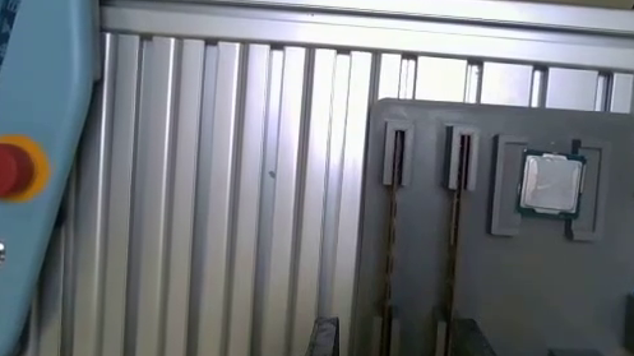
### Which way must the camera pan, right or left, for the grey parts tray at pixel x=545, y=283 to arrive at the middle of the frame?
right

### If the camera pans right, will the processor chip at pixel x=551, y=175 drift toward the middle of the frame?
yes

